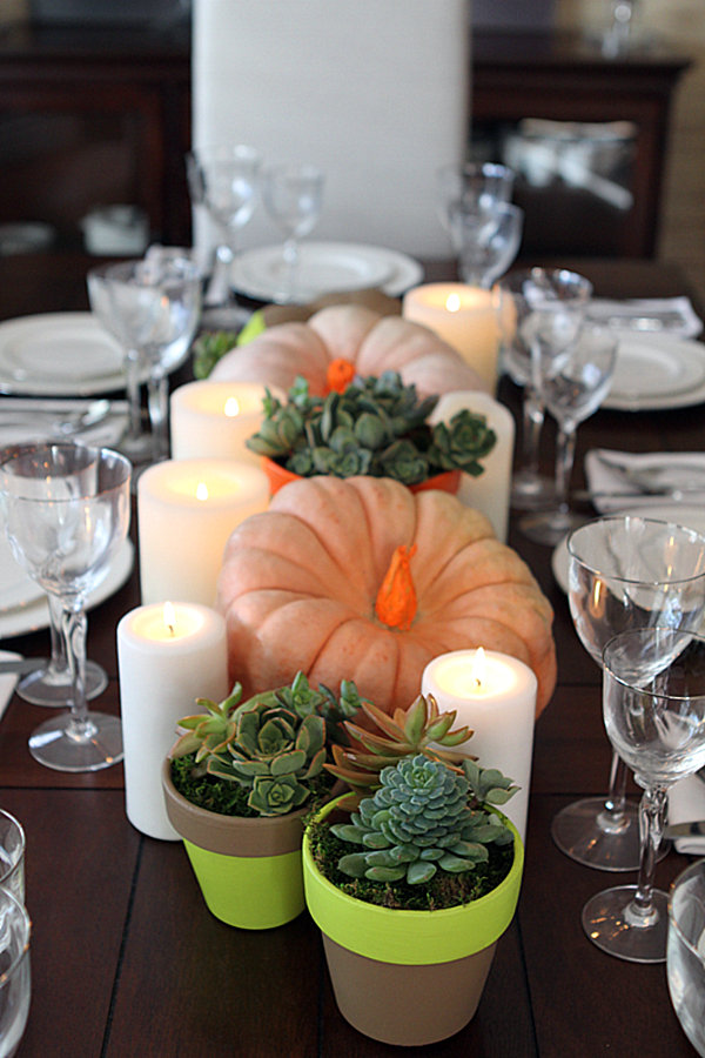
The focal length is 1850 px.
Prompt: Give me the difference in range between the wine glass near <521, 329> and the neon green painted pot near <409, 956>, the first being farther. Give it in metres. Round it. Leave out the unit.
Response: 0.7

Prompt: Depth estimate for the surface at <189, 790>, please. Give it in metres. Round it. Leave out the unit.
Response: 1.2

Prompt: Give me the range from the camera to the large peach pumpkin near <342, 581>. Give it in metres. Round it. Leave out the unit.
Response: 1.3

Prompt: How far off is the orange planter near <288, 475> from whoever took this picture? Give it in metres. Round it. Leave out the unit.
Response: 1.5

